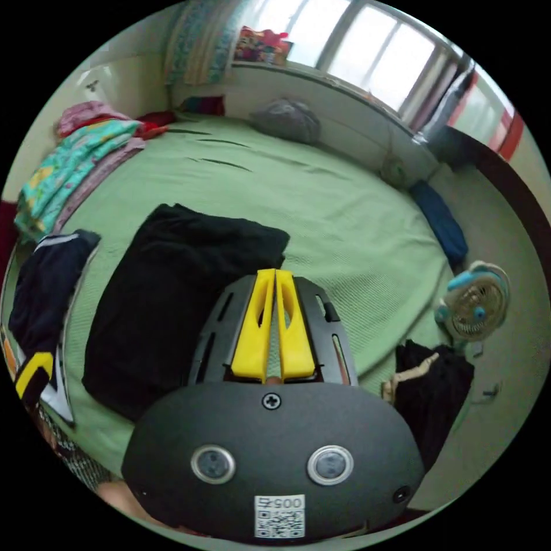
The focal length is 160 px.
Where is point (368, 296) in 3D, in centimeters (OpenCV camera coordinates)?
(19.5, 4.4, 30.7)

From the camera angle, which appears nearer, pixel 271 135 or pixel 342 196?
pixel 342 196

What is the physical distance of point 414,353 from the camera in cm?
24.2

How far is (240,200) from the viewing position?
353 mm

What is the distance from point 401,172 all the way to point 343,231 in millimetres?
918

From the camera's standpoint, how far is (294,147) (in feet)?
2.125

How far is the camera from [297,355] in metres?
0.065

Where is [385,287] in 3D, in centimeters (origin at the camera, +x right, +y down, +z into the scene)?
(26.0, 2.7, 33.3)

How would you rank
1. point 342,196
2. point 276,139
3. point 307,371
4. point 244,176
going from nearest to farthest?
point 307,371 < point 244,176 < point 342,196 < point 276,139

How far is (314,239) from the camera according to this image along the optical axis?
0.346m

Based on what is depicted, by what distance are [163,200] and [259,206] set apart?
9.05 inches

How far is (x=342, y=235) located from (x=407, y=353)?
315 mm

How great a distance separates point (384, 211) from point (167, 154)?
0.862 m

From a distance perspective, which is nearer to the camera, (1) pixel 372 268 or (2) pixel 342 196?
(1) pixel 372 268

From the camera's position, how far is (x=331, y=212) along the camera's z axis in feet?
1.410

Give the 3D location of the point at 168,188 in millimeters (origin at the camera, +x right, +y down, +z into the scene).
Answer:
(-271, -221, 324)

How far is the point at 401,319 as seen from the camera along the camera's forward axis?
28.8 cm

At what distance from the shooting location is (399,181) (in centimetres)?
77.8

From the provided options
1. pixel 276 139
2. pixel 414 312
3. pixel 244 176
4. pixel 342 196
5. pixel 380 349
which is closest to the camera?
pixel 380 349

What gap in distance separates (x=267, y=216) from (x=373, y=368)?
1.219 feet

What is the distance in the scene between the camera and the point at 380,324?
283 mm

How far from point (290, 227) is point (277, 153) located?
17.68 inches

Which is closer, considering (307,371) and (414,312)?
(307,371)
